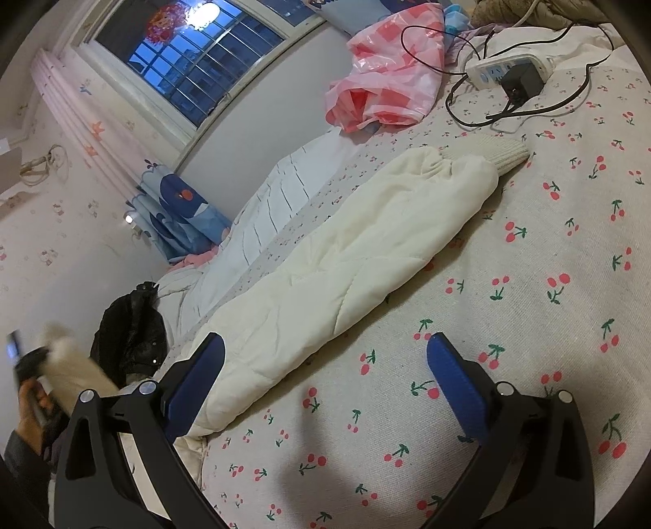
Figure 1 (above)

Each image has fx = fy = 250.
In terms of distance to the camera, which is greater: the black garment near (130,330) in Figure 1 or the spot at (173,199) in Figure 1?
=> The spot at (173,199) in Figure 1 sits farther back.
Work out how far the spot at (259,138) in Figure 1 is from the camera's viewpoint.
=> Roughly 892 mm from the viewpoint.
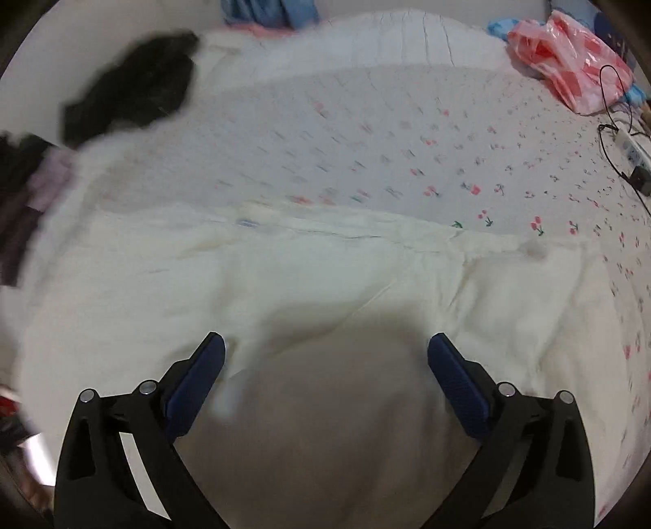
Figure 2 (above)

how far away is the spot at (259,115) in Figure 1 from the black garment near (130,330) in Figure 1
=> 973 mm
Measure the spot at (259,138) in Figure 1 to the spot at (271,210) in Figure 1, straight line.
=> I'd say 534 mm.
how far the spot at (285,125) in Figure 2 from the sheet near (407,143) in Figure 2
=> 195 mm
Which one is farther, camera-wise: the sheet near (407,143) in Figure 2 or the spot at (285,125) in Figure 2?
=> My answer is the spot at (285,125) in Figure 2.
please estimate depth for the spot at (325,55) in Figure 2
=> Depth: 455 mm.
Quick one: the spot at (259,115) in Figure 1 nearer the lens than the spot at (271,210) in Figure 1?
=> No
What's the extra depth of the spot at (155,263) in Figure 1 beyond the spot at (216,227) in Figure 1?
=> Just about 201 mm.
